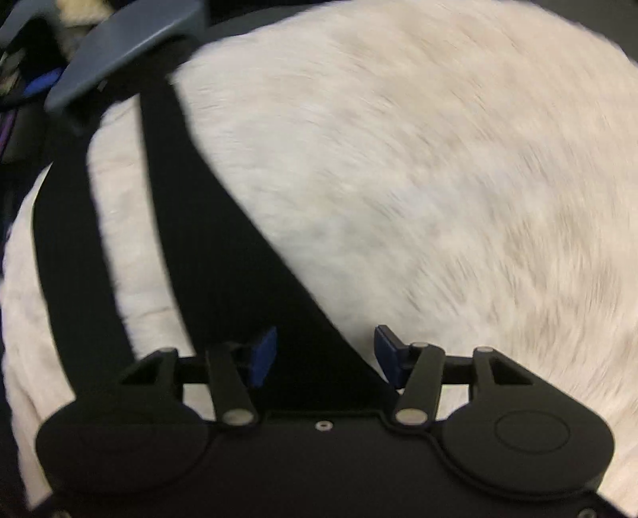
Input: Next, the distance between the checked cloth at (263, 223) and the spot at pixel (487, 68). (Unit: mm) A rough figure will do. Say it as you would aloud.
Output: Not in frame
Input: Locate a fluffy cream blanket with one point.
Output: (419, 179)
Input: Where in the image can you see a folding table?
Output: Not visible
